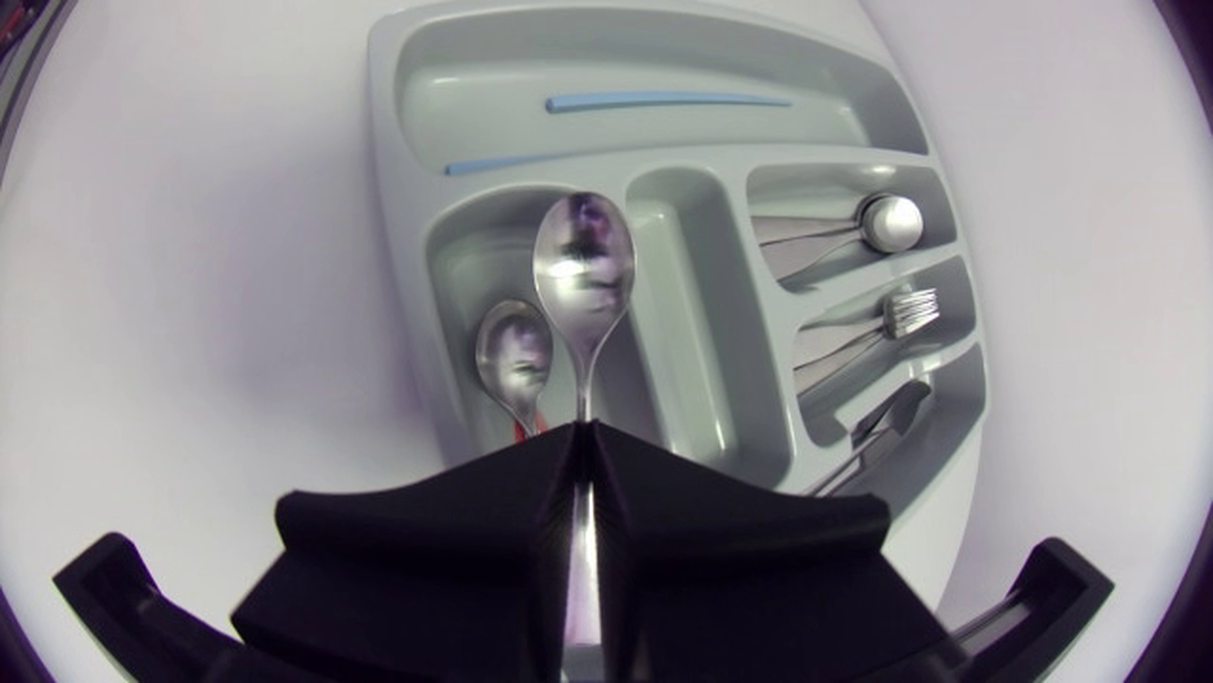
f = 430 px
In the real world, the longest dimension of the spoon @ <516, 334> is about 3.6 centimetres.
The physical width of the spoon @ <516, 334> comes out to 2.5 centimetres.
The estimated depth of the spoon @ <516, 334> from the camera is 14.2 centimetres.
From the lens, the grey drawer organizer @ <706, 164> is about 14.7 centimetres away.
